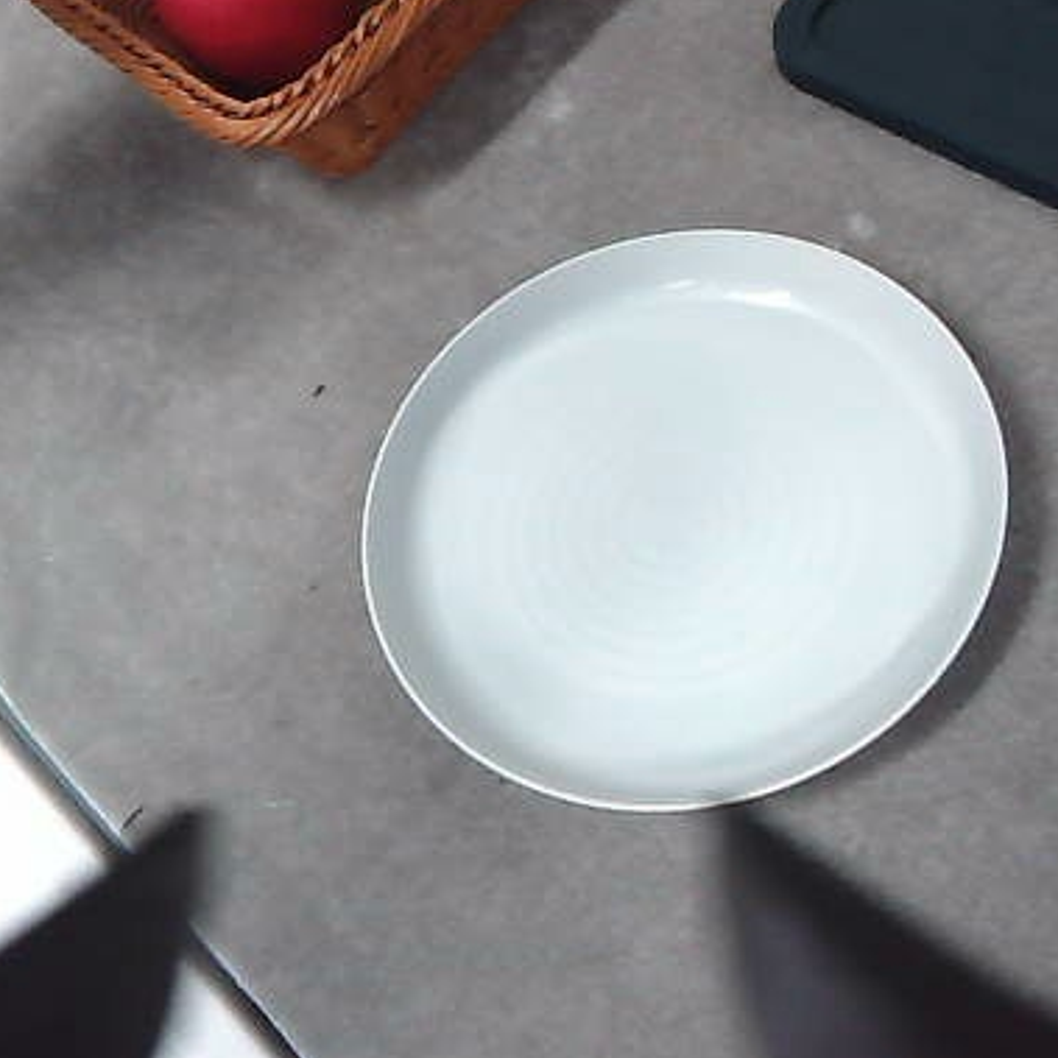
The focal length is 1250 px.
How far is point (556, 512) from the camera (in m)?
0.389
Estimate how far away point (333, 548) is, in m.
0.416
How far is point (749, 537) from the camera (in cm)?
36.6
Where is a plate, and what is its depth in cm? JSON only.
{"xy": [690, 498], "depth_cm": 37.7}
